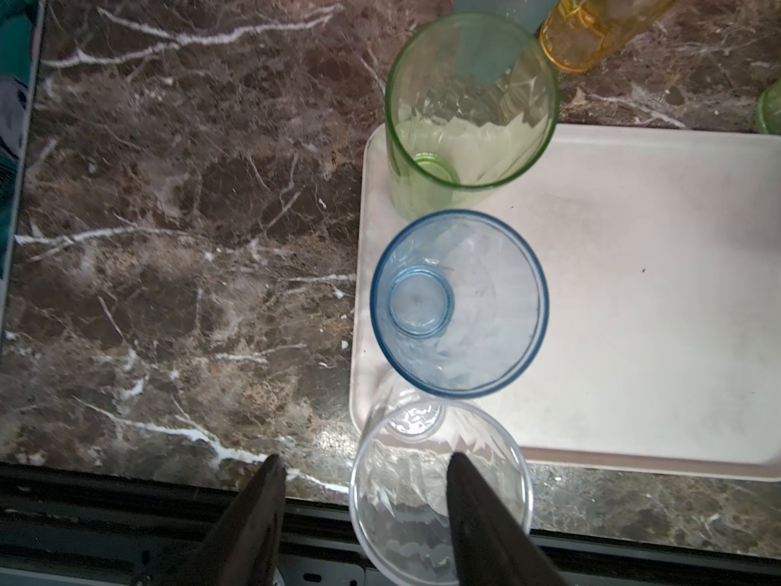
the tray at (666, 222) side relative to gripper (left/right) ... Right.
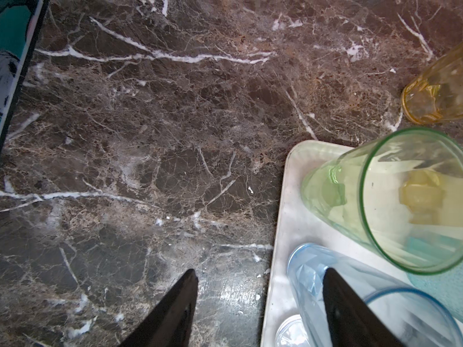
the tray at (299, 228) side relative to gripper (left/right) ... Right.
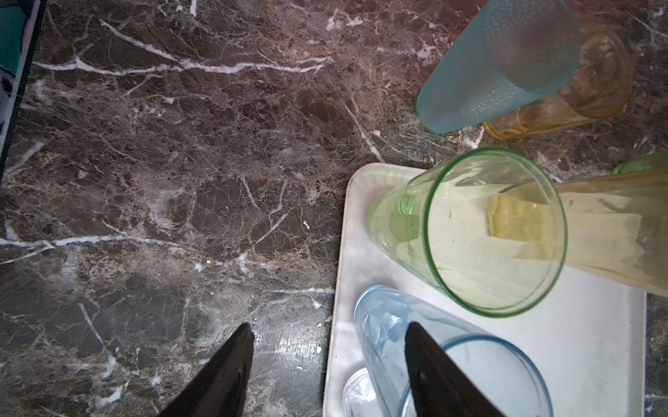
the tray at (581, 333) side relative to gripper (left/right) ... Right.
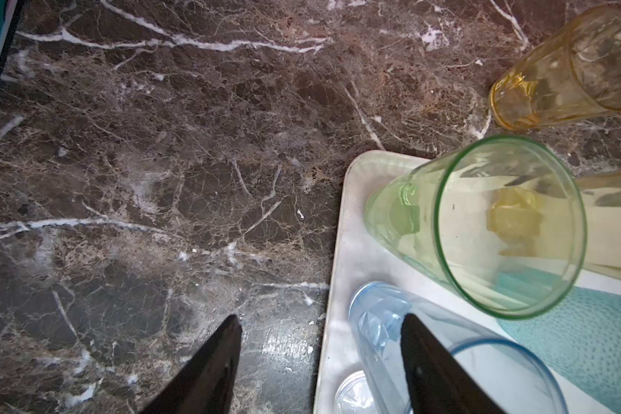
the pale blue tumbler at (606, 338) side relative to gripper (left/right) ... Right.
